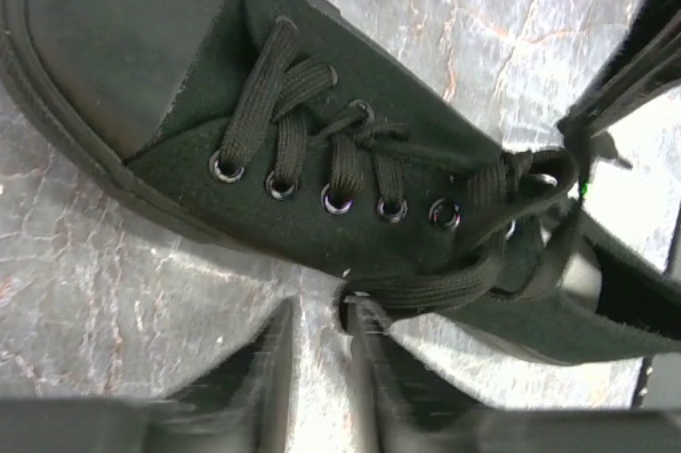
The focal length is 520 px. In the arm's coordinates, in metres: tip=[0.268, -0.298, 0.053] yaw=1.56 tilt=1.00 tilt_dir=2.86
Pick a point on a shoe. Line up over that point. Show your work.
Shoe: at (165, 55)
Where the gripper would land: (322, 309)
Error right in the image ≈ -0.045 m
Error up in the image ≈ 0.065 m
Image right, in the arm's axes = (cos(yaw), sin(yaw)) = (cos(1.56), sin(1.56)) = (0.011, 1.000)
Image up, in the arm's axes = (-sin(yaw), cos(yaw)) = (-1.000, 0.011)
Move = error right · image right + error up · image up = -0.045 · (0.011, 1.000) + 0.065 · (-1.000, 0.011) = (-0.065, -0.044) m
Target = tip + move = (0.268, -0.298) + (-0.065, -0.044) = (0.203, -0.342) m
Length of the move = √((-0.065)² + (-0.044)²) = 0.078 m
Already lined up (within 0.02 m)? 0.078 ≥ 0.02, so no
